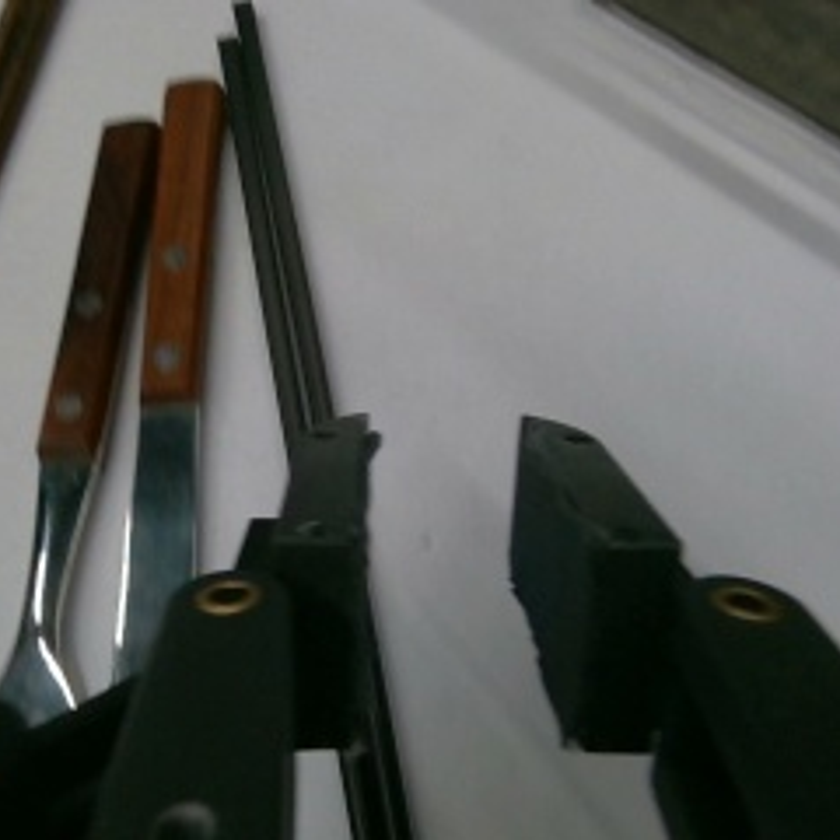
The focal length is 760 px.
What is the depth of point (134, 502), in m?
0.15
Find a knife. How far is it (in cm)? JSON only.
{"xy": [159, 565], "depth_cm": 14.7}
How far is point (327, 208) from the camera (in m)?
0.19
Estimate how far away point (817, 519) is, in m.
0.14
